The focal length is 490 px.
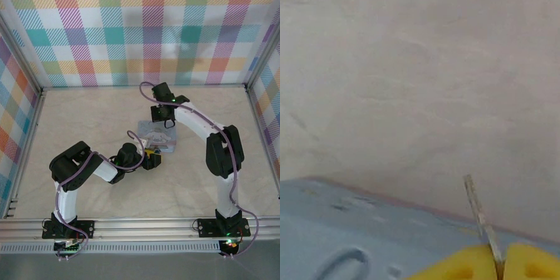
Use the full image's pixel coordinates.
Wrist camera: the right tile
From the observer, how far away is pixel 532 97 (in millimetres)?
201

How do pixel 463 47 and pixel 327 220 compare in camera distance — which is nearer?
pixel 327 220

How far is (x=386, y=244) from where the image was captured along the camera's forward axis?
0.137 metres

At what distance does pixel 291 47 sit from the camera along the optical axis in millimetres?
222

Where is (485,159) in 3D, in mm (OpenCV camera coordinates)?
(27, 8, 205)

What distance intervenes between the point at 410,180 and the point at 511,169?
0.043 metres

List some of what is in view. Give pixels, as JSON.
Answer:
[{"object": "key", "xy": [482, 222]}]

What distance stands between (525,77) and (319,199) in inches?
3.68

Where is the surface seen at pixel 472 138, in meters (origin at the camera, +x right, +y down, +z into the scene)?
(0.022, -0.001, 0.206)

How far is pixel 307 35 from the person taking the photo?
0.221 m

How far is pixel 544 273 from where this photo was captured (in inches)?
3.19

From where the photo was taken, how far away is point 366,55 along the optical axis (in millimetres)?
216

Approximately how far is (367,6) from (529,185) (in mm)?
103

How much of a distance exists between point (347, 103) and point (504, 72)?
68 mm

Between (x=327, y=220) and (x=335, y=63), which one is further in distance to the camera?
(x=335, y=63)

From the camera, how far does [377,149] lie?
0.214 meters

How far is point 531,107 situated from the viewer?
0.660 feet

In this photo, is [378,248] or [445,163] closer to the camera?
[378,248]
